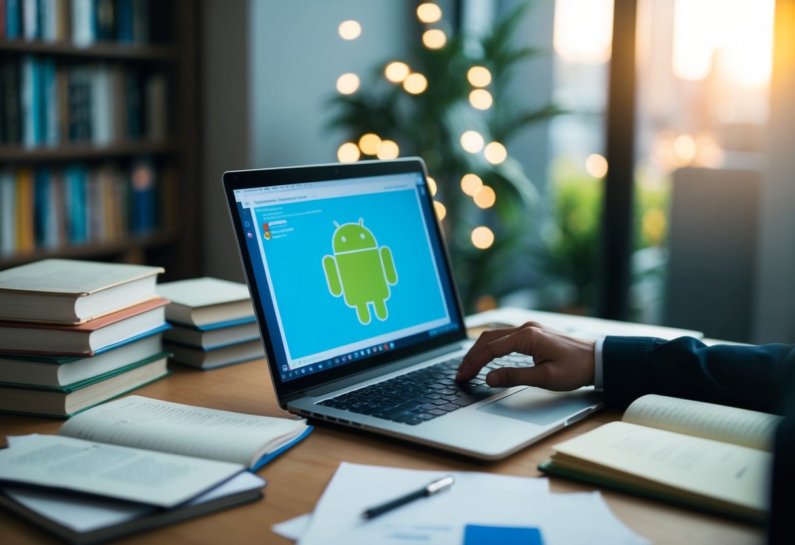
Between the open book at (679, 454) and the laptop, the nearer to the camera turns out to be the open book.
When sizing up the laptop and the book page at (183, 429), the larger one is the laptop.
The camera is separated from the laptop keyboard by 130 centimetres.
